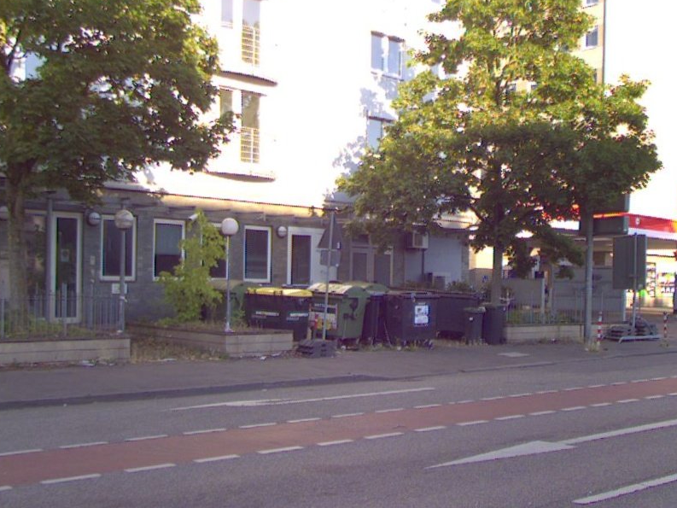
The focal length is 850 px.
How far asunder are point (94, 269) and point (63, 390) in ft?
31.9

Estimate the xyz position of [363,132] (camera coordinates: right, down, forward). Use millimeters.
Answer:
(806, -3823, 28000)

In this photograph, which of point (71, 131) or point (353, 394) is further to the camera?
point (71, 131)

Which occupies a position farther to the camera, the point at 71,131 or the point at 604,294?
the point at 604,294

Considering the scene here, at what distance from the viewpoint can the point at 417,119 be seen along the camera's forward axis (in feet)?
81.8

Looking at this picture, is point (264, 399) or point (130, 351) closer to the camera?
point (264, 399)

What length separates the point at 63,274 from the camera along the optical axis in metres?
22.9

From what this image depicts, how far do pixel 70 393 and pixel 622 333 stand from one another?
1770 cm

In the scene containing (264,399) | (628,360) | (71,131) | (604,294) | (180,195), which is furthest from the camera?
(604,294)

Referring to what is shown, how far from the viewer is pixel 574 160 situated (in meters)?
20.6

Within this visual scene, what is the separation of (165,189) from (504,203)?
9.85 metres

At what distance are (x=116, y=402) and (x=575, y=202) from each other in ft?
50.1

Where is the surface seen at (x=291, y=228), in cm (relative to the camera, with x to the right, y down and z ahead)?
(-143, -74, 2589)

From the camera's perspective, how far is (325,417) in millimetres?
10060

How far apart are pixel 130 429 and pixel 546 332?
16500mm

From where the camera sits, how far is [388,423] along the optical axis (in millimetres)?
9519

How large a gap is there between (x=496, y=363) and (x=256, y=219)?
9.64 meters

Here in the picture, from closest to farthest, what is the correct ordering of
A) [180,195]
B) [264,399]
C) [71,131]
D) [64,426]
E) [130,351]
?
[64,426]
[264,399]
[71,131]
[130,351]
[180,195]

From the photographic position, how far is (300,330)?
739 inches

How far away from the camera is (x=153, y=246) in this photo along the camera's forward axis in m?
22.6

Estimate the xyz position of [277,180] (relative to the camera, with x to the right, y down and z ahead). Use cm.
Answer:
(-184, -211, 2553)

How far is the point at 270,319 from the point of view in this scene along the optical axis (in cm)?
1860

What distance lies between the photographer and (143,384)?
12948 mm
